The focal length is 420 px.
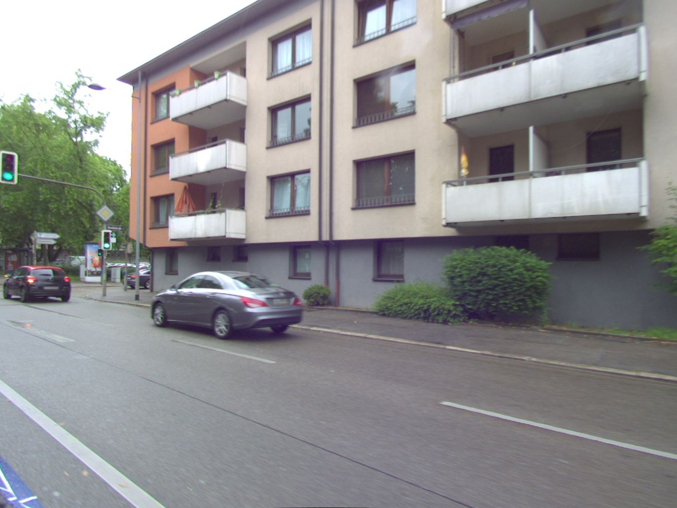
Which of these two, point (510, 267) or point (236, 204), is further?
point (236, 204)

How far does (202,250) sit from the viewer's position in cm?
2014

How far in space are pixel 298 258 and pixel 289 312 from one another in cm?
859

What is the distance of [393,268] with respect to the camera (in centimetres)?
1443

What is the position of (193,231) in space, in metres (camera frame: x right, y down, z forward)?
(-6.34, -0.95, 18.30)

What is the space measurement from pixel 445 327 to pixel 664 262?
197 inches

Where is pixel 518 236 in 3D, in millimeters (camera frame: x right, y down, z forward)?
(4999, -484, 11852)

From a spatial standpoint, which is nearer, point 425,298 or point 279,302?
point 279,302

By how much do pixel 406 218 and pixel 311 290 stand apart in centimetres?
436

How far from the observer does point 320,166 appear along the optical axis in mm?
15216

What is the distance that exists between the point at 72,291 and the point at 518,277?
55.2 feet

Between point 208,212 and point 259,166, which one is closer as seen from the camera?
point 259,166

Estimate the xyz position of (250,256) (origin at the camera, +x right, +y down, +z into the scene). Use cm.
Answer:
(-378, 10, 1802)

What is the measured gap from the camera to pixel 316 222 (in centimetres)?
1534

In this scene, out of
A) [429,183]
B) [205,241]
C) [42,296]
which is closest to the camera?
[429,183]

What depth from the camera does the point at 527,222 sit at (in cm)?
1085

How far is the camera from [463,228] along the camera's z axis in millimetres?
12060

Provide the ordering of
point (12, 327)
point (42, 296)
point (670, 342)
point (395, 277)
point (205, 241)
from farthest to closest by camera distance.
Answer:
point (205, 241)
point (42, 296)
point (395, 277)
point (12, 327)
point (670, 342)

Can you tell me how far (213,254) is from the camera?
20.1 meters

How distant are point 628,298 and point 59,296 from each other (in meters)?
19.3

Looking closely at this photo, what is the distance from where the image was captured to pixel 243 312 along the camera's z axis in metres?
8.37

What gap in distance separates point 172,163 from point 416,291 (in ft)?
44.3

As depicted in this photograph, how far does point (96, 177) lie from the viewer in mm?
38808
